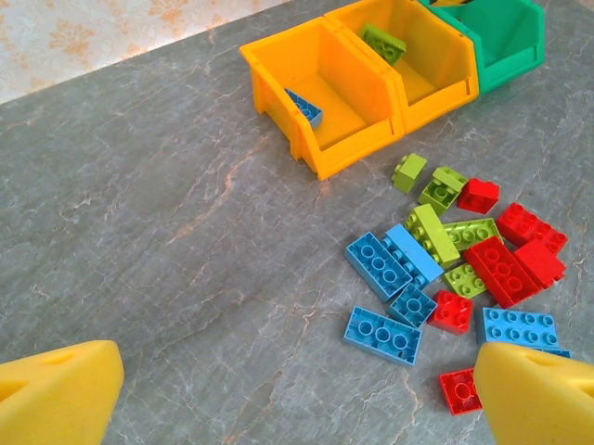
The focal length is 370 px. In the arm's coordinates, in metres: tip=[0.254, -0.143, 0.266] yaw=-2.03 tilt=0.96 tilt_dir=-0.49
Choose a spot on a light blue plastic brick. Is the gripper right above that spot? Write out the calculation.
Light blue plastic brick: at (376, 334)
Going straight down, the gripper lands at: (290, 406)
Error right in the image ≈ 0.077 m
Error up in the image ≈ 0.058 m
Image right, in the arm's axes = (cos(yaw), sin(yaw)) = (cos(-2.03), sin(-2.03)) = (-0.443, -0.896)
Image up, in the arm's axes = (-sin(yaw), cos(yaw)) = (0.896, -0.443)
Move = error right · image right + error up · image up = 0.077 · (-0.443, -0.896) + 0.058 · (0.896, -0.443) = (0.018, -0.095) m
Goal = tip + move = (0.254, -0.143) + (0.018, -0.095) = (0.272, -0.238) m
Length of the move = √(0.018² + (-0.095)²) = 0.097 m
Lined up (within 0.02 m)? 0.097 ≥ 0.02, so no
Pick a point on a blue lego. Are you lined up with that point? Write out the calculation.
Blue lego: at (531, 329)
Going straight down, the gripper lands at: (290, 406)
Error right in the image ≈ 0.221 m
Error up in the image ≈ 0.061 m
Image right, in the arm's axes = (cos(yaw), sin(yaw)) = (cos(-2.03), sin(-2.03)) = (-0.443, -0.896)
Image up, in the arm's axes = (-sin(yaw), cos(yaw)) = (0.896, -0.443)
Move = error right · image right + error up · image up = 0.221 · (-0.443, -0.896) + 0.061 · (0.896, -0.443) = (-0.043, -0.225) m
Goal = tip + move = (0.254, -0.143) + (-0.043, -0.225) = (0.211, -0.368) m
Length of the move = √((-0.043)² + (-0.225)²) = 0.229 m
Lined up (within 0.02 m)? 0.229 ≥ 0.02, so no
